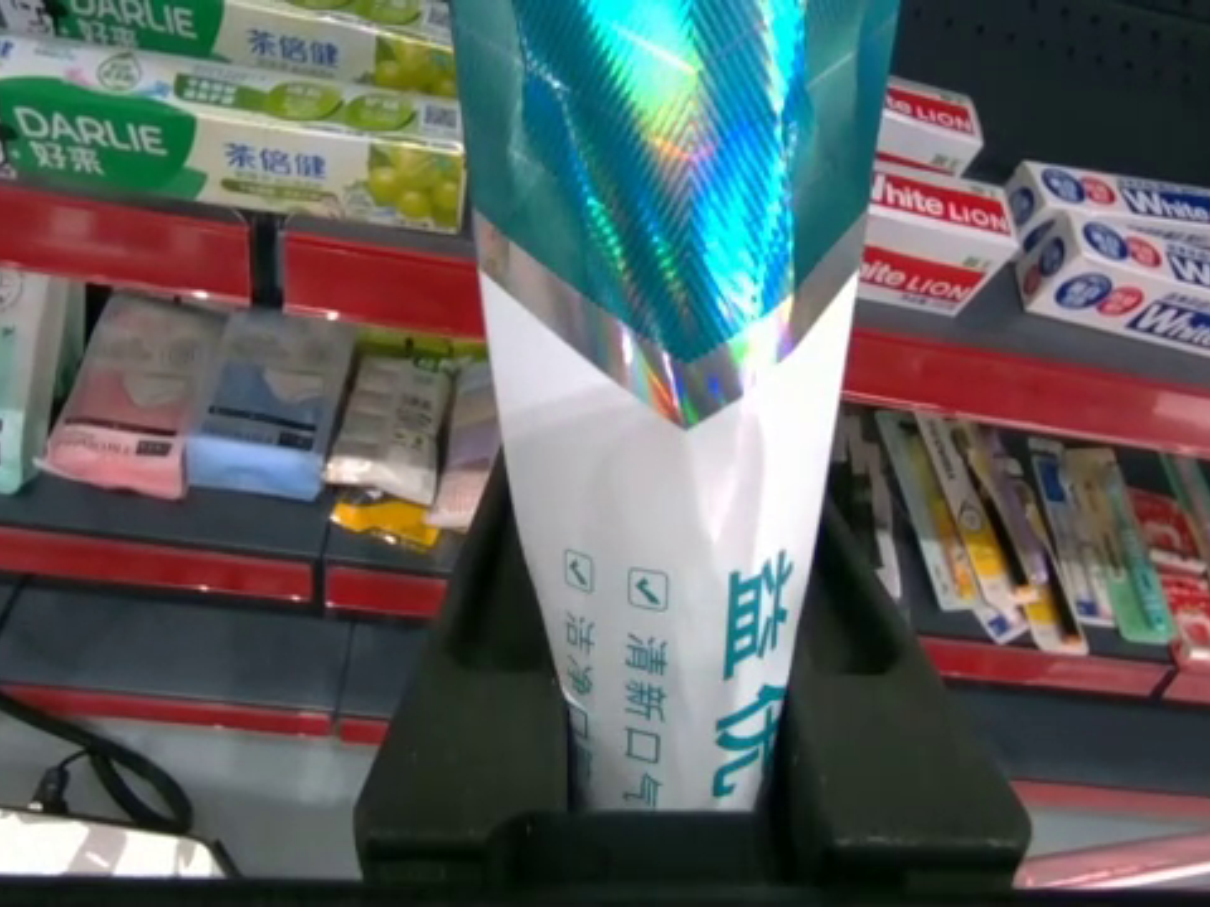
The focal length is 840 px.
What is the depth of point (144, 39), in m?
0.402
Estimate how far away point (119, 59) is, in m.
0.345
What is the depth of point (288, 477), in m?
0.743
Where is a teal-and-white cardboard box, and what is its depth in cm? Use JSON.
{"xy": [371, 41], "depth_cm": 39.8}
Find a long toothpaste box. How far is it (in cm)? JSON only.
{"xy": [944, 243], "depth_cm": 39.7}
